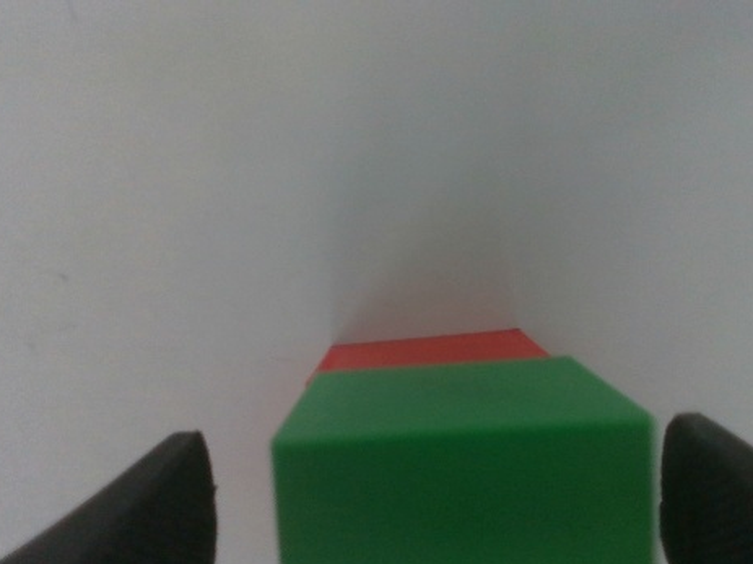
### What two moves in the plane perpendicular to the gripper's axis would put the TCP in line with the green cube located at column 462, row 472 (centimeters)?
0 centimetres to the right, 2 centimetres up

